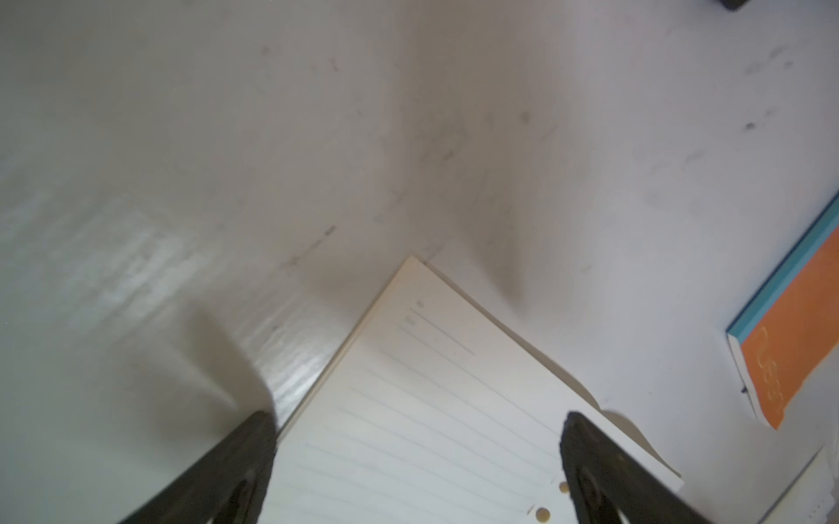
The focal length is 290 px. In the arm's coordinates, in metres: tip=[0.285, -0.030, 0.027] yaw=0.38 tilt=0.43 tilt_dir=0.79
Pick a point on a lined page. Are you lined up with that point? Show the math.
Lined page: at (421, 437)
Going straight down, the gripper lands at: (399, 385)
Error right in the picture ≈ 0.009 m
Error up in the picture ≈ -0.028 m
Picture right, in the arm's axes = (cos(yaw), sin(yaw)) = (cos(0.38), sin(0.38)) = (0.929, 0.371)
Picture up, in the arm's axes = (-sin(yaw), cos(yaw)) = (-0.371, 0.929)
Move = error right × picture right + error up × picture up = 0.009 × (0.929, 0.371) + (-0.028) × (-0.371, 0.929) = (0.019, -0.023) m
Target = tip + move = (0.285, -0.030) + (0.019, -0.023) = (0.304, -0.053) m
Length of the move = √(0.019² + (-0.023)²) = 0.030 m
Lined up (within 0.02 m)? 0.030 ≥ 0.02, so no
